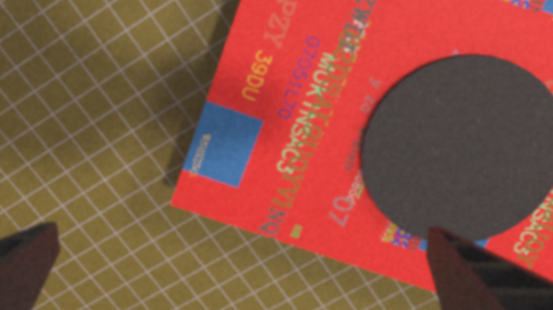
The straight-line distance between the gripper tips and the point at [357, 16] is 12.8 cm.
To touch the book, the robot must shift its gripper 5.7 cm to the right, 3.7 cm up and 11.7 cm forward.
In the gripper's forward direction, the gap from the tips to the coaster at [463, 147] measures 11.2 cm.
The left/right displacement of the coaster relative to the tool tip is 8.8 cm to the right.
Distance from the fingertips to the point at [204, 25]: 14.5 cm.
Straight-line range from the fingertips to the point at [117, 90]: 15.5 cm.
